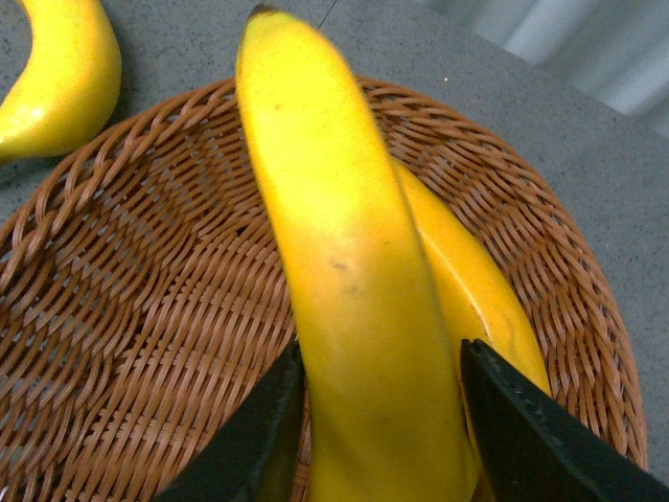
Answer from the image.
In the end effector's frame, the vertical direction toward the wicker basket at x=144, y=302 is down.
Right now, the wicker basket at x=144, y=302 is 13.5 cm from the gripper tips.
